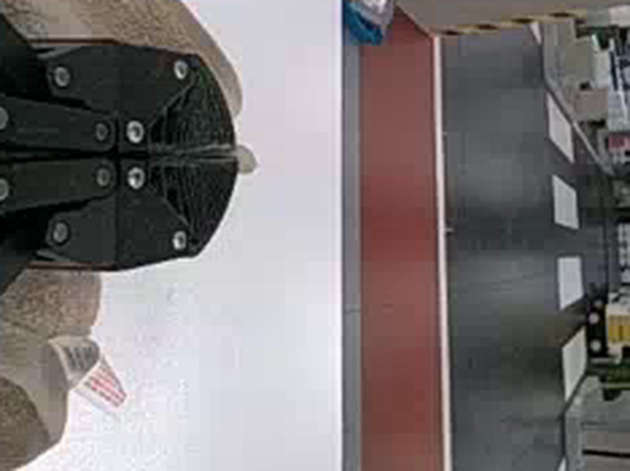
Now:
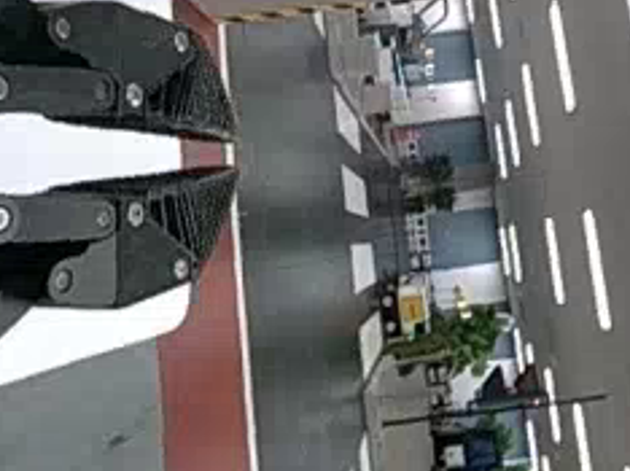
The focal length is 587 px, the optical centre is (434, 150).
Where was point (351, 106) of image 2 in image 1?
[564, 112]
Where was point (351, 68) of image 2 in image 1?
[566, 74]
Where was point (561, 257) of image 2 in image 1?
out of view
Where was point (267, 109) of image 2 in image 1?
[479, 119]
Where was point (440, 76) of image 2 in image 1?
out of view
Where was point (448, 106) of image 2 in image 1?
out of view
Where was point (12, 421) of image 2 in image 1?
hidden
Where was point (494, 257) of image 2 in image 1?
out of view
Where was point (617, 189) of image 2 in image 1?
out of view
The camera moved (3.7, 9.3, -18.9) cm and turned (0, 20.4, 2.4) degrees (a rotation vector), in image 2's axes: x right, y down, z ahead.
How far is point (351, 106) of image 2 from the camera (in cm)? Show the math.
In image 1: (564, 112)
Lens distortion: small
Without the rotation = (564, 112) rotated by (0, -20.4, -2.4) degrees = (351, 112)
Disparity in y = 112 - 106 = 6 px, too small to triangulate
Estimated depth: about 807.8 cm
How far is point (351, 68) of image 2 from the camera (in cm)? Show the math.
In image 1: (566, 74)
Lens distortion: small
Without the rotation = (566, 74) rotated by (0, -20.4, -2.4) degrees = (351, 74)
Disparity in y = 74 - 68 = 6 px, too small to triangulate
Estimated depth: about 736.6 cm
